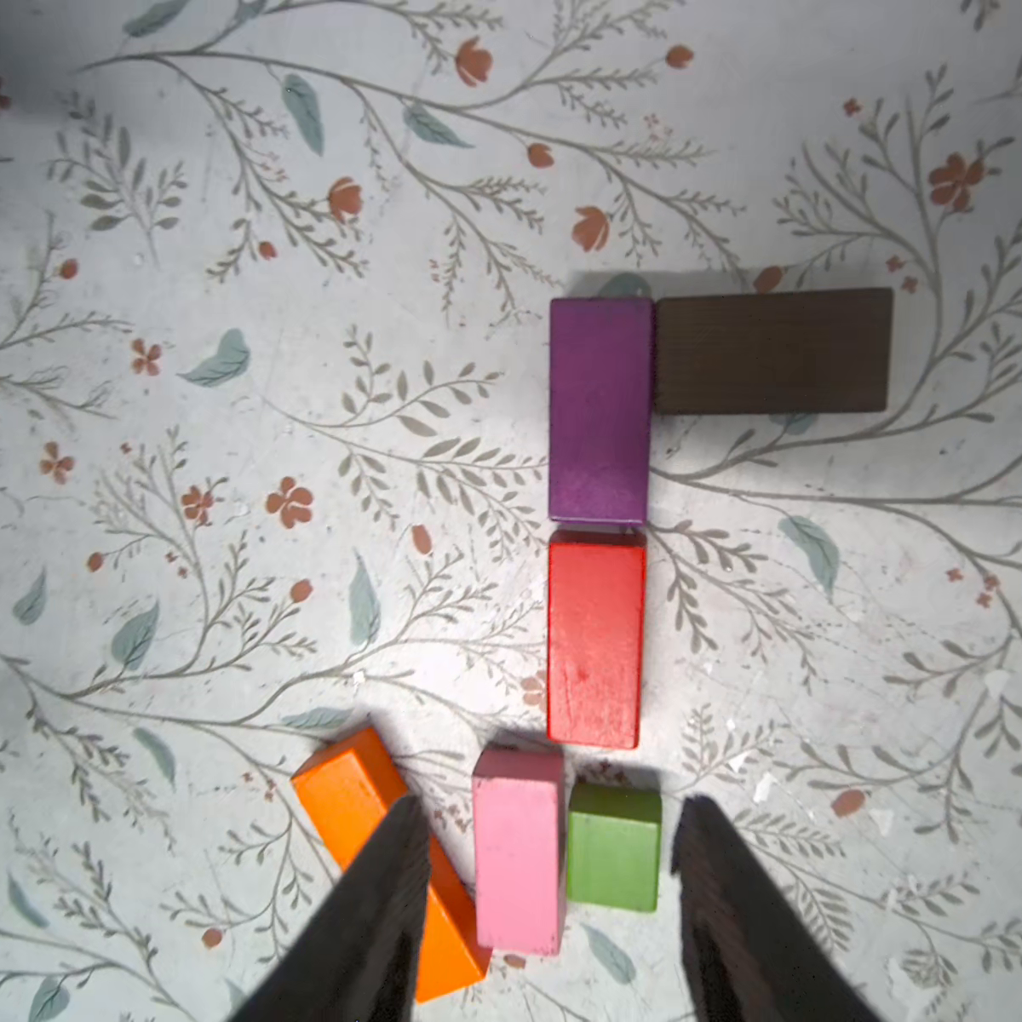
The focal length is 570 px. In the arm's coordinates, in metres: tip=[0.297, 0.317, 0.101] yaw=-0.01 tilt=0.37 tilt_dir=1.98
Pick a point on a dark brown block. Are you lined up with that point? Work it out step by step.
Dark brown block: pixel (747, 353)
Where the gripper would land: (606, 648)
Gap right in the picture ≈ 0.036 m
Gap up in the picture ≈ 0.079 m
Picture right, in the arm's axes = (cos(yaw), sin(yaw)) = (cos(-0.01), sin(-0.01)) = (1.000, -0.010)
Picture up, in the arm's axes = (-sin(yaw), cos(yaw)) = (0.010, 1.000)
Move = gap right × picture right + gap up × picture up = 0.036 × (1.000, -0.010) + 0.079 × (0.010, 1.000) = (0.037, 0.079) m
Goal = tip + move = (0.297, 0.317) + (0.037, 0.079) = (0.334, 0.396) m
Length of the move = √(0.037² + 0.079²) = 0.087 m
Lined up (within 0.02 m)? 0.087 ≥ 0.02, so no
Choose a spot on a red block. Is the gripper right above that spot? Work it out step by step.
Red block: pixel (599, 565)
Where the gripper would land: (606, 648)
Gap right in the picture ≈ -0.002 m
Gap up in the picture ≈ 0.023 m
Picture right, in the arm's axes = (cos(yaw), sin(yaw)) = (cos(-0.01), sin(-0.01)) = (1.000, -0.010)
Picture up, in the arm's axes = (-sin(yaw), cos(yaw)) = (0.010, 1.000)
Move = gap right × picture right + gap up × picture up = -0.002 × (1.000, -0.010) + 0.023 × (0.010, 1.000) = (-0.002, 0.023) m
Goal = tip + move = (0.297, 0.317) + (-0.002, 0.023) = (0.295, 0.340) m
Length of the move = √((-0.002)² + 0.023²) = 0.023 m
Lined up (within 0.02 m)? 0.023 ≥ 0.02, so no
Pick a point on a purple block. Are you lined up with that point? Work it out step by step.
Purple block: pixel (599, 328)
Where the gripper would land: (606, 648)
Gap right in the picture ≈ -0.003 m
Gap up in the picture ≈ 0.086 m
Picture right, in the arm's axes = (cos(yaw), sin(yaw)) = (cos(-0.01), sin(-0.01)) = (1.000, -0.010)
Picture up, in the arm's axes = (-sin(yaw), cos(yaw)) = (0.010, 1.000)
Move = gap right × picture right + gap up × picture up = -0.003 × (1.000, -0.010) + 0.086 × (0.010, 1.000) = (-0.002, 0.086) m
Goal = tip + move = (0.297, 0.317) + (-0.002, 0.086) = (0.295, 0.403) m
Length of the move = √((-0.002)² + 0.086²) = 0.086 m
Lined up (within 0.02 m)? 0.086 ≥ 0.02, so no
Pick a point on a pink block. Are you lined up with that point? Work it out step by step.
Pink block: pixel (513, 778)
Where the gripper would land: (606, 648)
Gap right in the picture ≈ -0.030 m
Gap up in the picture ≈ -0.043 m
Picture right, in the arm's axes = (cos(yaw), sin(yaw)) = (cos(-0.01), sin(-0.01)) = (1.000, -0.010)
Picture up, in the arm's axes = (-sin(yaw), cos(yaw)) = (0.010, 1.000)
Move = gap right × picture right + gap up × picture up = -0.030 × (1.000, -0.010) + (-0.043) × (0.010, 1.000) = (-0.030, -0.043) m
Goal = tip + move = (0.297, 0.317) + (-0.030, -0.043) = (0.267, 0.274) m
Length of the move = √((-0.030)² + (-0.043)²) = 0.052 m
Lined up (within 0.02 m)? 0.052 ≥ 0.02, so no
